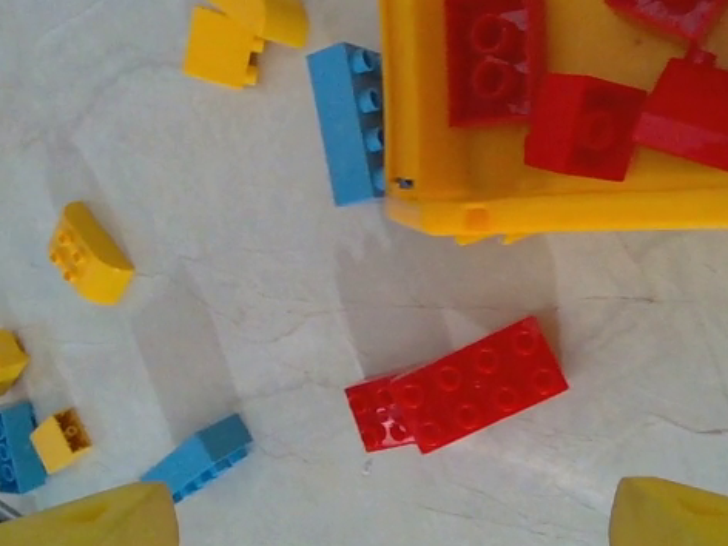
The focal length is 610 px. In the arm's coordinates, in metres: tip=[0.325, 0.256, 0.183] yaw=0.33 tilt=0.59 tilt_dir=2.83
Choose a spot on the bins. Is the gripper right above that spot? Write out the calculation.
Bins: pixel (574, 201)
Spot straight below the gripper: (590, 323)
Gap right in the image ≈ 0.008 m, ignoring height (the point only appears left of the landing spot because of the viewpoint)
Gap up in the image ≈ 0.048 m
Image right, in the arm's axes = (cos(yaw), sin(yaw)) = (cos(0.33), sin(0.33)) = (0.946, 0.324)
Image up, in the arm's axes = (-sin(yaw), cos(yaw)) = (-0.324, 0.946)
Move = gap right × image right + gap up × image up = 0.008 × (0.946, 0.324) + 0.048 × (-0.324, 0.946) = (-0.008, 0.048) m
Goal = tip + move = (0.325, 0.256) + (-0.008, 0.048) = (0.317, 0.304) m
Length of the move = √((-0.008)² + 0.048²) = 0.049 m
Lined up (within 0.02 m)? 0.049 ≥ 0.02, so no
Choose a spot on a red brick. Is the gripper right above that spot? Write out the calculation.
Red brick: pixel (458, 386)
Spot straight below the gripper: (590, 323)
Gap right in the image ≈ -0.044 m
Gap up in the image ≈ -0.022 m
Image right, in the arm's axes = (cos(yaw), sin(yaw)) = (cos(0.33), sin(0.33)) = (0.946, 0.324)
Image up, in the arm's axes = (-sin(yaw), cos(yaw)) = (-0.324, 0.946)
Move = gap right × image right + gap up × image up = -0.044 × (0.946, 0.324) + (-0.022) × (-0.324, 0.946) = (-0.034, -0.035) m
Goal = tip + move = (0.325, 0.256) + (-0.034, -0.035) = (0.291, 0.221) m
Length of the move = √((-0.034)² + (-0.035)²) = 0.049 m
Lined up (within 0.02 m)? 0.049 ≥ 0.02, so no
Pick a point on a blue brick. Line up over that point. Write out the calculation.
Blue brick: pixel (350, 119)
Spot straight below the gripper: (590, 323)
Gap right in the image ≈ -0.089 m
Gap up in the image ≈ 0.082 m
Image right, in the arm's axes = (cos(yaw), sin(yaw)) = (cos(0.33), sin(0.33)) = (0.946, 0.324)
Image up, in the arm's axes = (-sin(yaw), cos(yaw)) = (-0.324, 0.946)
Move = gap right × image right + gap up × image up = -0.089 × (0.946, 0.324) + 0.082 × (-0.324, 0.946) = (-0.111, 0.049) m
Goal = tip + move = (0.325, 0.256) + (-0.111, 0.049) = (0.214, 0.305) m
Length of the move = √((-0.111)² + 0.049²) = 0.121 m
Lined up to begin with (within 0.02 m)? 0.121 ≥ 0.02, so no
